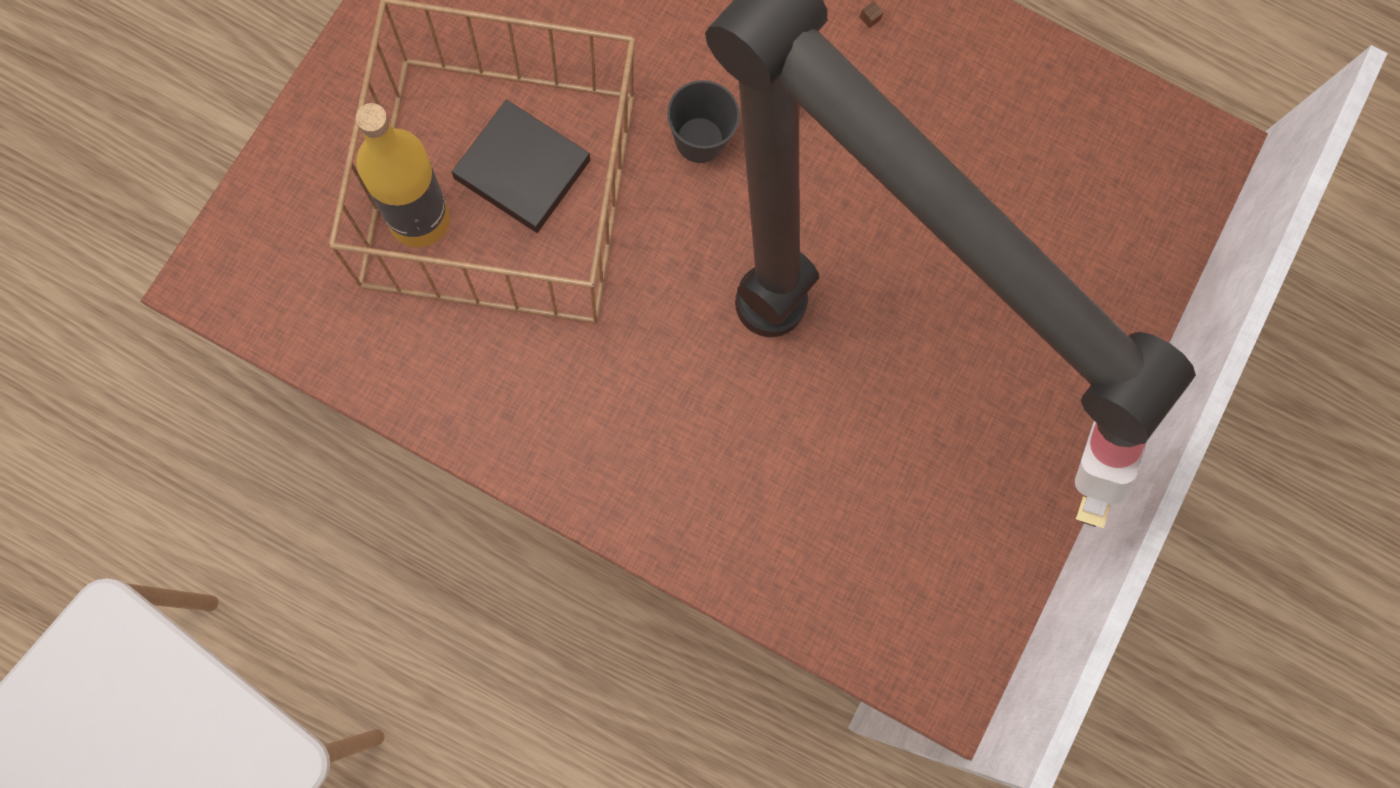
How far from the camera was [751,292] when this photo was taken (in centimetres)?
144.9

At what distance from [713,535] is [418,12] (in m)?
0.76

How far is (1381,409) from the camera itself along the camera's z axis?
8.004ft

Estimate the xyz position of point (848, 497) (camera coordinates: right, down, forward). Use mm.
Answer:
(179, 125, 1523)

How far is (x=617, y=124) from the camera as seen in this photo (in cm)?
143.1

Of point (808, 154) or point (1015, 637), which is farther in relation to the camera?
point (808, 154)

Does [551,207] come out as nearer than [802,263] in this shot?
No

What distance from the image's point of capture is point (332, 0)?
8.153ft

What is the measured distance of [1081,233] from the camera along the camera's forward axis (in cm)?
160.8

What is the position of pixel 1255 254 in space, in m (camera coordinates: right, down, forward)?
(0.632, -0.159, 1.439)

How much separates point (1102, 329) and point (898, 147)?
0.768ft

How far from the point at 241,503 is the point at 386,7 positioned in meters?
1.14

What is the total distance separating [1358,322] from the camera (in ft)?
8.11

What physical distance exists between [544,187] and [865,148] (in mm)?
640

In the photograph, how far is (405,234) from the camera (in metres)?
1.51

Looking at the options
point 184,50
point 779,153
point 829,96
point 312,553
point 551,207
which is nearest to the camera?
point 829,96

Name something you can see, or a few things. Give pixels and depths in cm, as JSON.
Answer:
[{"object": "cup", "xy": [702, 119], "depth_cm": 160.5}, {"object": "box", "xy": [521, 166], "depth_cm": 155.5}]

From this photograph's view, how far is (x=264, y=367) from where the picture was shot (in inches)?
59.60
